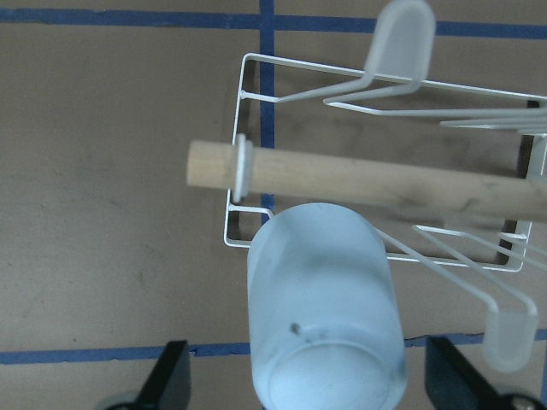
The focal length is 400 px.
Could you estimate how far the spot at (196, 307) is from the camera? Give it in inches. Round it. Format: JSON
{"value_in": 12}
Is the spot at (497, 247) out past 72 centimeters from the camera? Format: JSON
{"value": false}
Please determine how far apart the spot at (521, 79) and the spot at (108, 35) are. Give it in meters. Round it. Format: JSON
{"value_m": 0.30}
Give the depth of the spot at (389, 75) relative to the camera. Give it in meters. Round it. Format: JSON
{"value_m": 0.13}
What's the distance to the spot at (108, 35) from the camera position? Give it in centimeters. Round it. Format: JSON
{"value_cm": 26}
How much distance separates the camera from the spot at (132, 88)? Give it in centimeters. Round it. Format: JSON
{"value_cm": 27}
